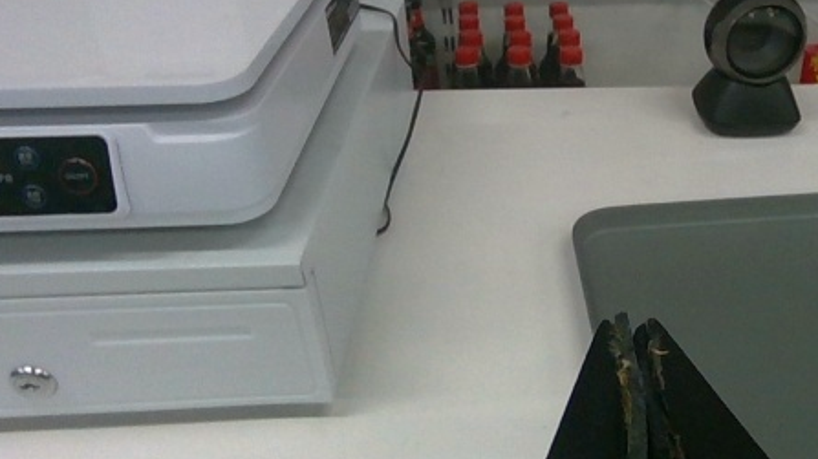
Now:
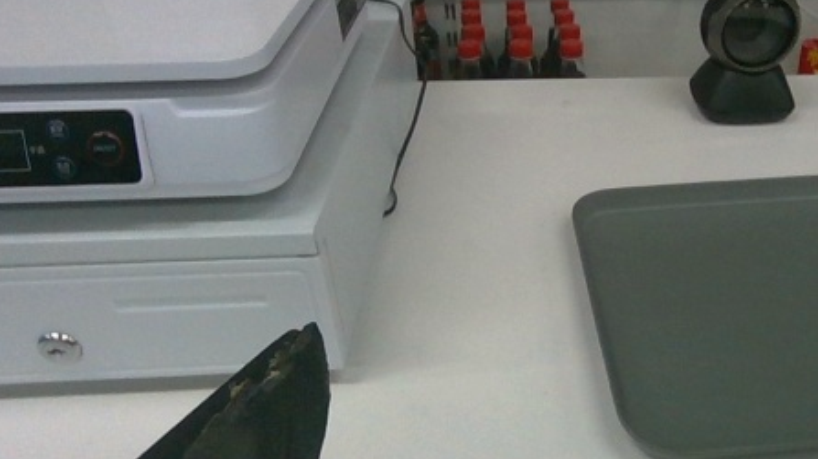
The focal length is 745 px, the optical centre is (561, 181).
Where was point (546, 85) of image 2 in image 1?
[544, 94]
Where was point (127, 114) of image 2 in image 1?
[101, 140]
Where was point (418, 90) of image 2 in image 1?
[413, 100]
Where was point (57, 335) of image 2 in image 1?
[30, 369]
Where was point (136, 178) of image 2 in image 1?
[111, 207]
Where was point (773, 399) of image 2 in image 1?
[781, 434]
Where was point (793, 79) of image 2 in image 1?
[798, 90]
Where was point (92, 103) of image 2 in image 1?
[64, 128]
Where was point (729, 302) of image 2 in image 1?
[734, 328]
